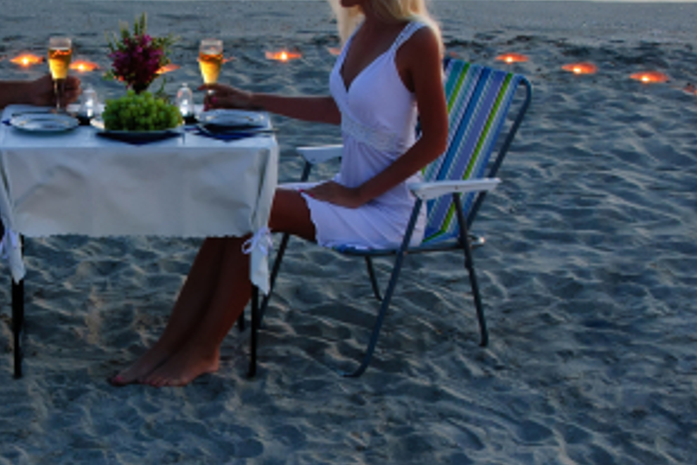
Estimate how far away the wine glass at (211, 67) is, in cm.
396.6
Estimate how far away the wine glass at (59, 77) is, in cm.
397.5
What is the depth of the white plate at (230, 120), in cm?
392.9
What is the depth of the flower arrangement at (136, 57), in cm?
384.2
